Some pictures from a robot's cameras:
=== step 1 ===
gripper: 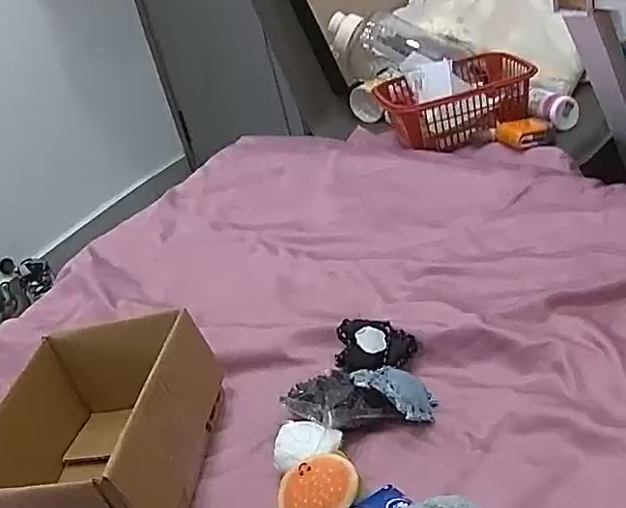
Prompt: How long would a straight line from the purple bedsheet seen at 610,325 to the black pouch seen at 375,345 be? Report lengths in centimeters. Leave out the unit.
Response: 19.4

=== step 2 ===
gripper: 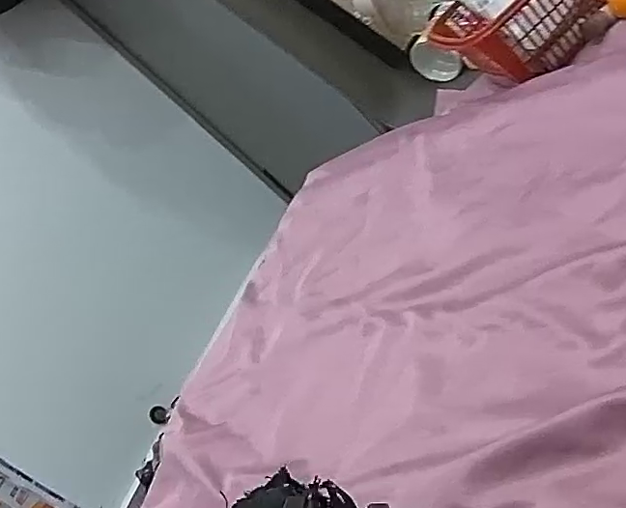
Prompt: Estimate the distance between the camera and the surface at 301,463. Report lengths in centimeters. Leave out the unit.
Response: 47.9

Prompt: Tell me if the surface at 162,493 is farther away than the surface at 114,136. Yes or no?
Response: no

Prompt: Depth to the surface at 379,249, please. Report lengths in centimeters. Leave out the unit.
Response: 57.6

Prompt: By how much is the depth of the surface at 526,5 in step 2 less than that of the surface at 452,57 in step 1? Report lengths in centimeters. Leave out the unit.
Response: 45.5

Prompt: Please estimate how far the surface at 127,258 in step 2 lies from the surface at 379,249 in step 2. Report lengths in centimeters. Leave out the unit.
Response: 113.8

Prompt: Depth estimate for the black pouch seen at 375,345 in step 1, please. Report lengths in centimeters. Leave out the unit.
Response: 57.0

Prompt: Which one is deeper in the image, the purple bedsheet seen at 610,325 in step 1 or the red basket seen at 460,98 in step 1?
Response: red basket

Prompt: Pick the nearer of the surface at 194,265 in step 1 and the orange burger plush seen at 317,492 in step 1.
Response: orange burger plush seen at 317,492 in step 1

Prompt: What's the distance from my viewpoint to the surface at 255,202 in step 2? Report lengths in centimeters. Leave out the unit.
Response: 183.0

